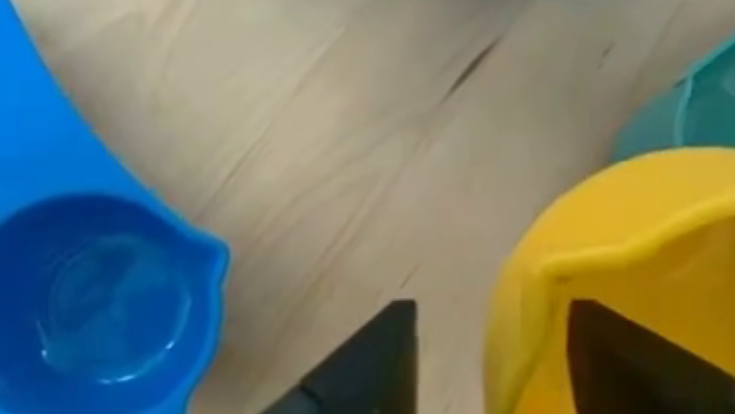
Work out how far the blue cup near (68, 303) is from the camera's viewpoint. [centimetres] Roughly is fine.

19 centimetres from the camera.

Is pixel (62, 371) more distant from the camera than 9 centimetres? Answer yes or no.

yes

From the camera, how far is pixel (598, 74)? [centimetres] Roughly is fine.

It's 23 centimetres away.

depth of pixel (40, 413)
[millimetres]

Roughly 171 millimetres.

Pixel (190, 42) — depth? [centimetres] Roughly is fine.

Estimated at 21 centimetres.

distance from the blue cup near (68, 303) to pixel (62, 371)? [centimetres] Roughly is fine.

Roughly 2 centimetres.

